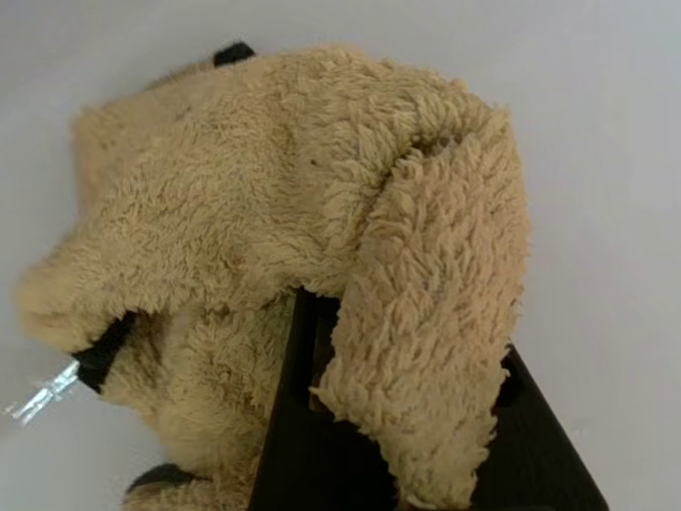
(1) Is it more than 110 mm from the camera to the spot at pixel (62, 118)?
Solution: Yes.
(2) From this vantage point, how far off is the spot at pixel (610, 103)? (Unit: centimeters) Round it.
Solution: 18
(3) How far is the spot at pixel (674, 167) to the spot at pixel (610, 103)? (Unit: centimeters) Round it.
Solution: 3
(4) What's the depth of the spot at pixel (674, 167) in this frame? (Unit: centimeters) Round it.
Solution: 18
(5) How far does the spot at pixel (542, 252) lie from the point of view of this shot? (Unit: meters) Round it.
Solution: 0.18
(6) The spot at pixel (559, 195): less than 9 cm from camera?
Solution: No.
